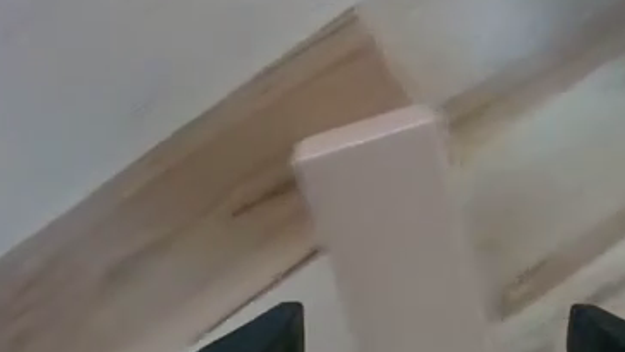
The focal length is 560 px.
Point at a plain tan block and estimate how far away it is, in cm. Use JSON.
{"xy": [370, 163], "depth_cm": 10.9}
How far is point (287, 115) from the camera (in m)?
0.130
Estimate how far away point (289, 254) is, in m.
0.140
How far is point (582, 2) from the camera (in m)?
0.131
